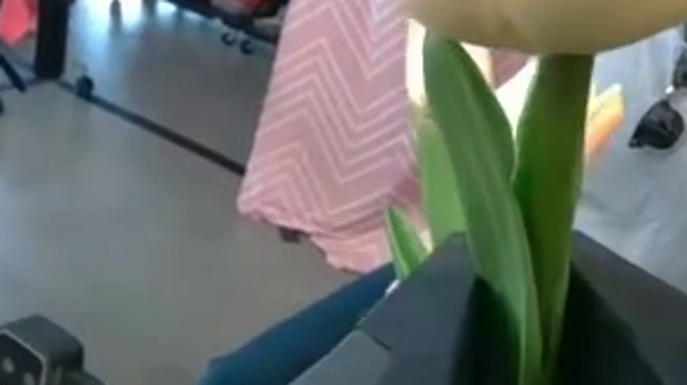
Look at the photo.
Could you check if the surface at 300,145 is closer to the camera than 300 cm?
Yep
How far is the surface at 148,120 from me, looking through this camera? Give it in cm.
The camera sees the surface at 148,120 at a depth of 293.4 cm.
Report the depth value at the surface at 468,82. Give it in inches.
The z-distance from the camera to the surface at 468,82 is 3.3 in.
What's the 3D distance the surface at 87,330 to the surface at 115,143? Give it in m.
The 3D distance between the surface at 87,330 and the surface at 115,143 comes to 1.000 m.
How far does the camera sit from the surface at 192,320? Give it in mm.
The distance between the lens and the surface at 192,320 is 1954 mm.
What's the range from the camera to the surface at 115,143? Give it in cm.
The camera is separated from the surface at 115,143 by 271.9 cm.
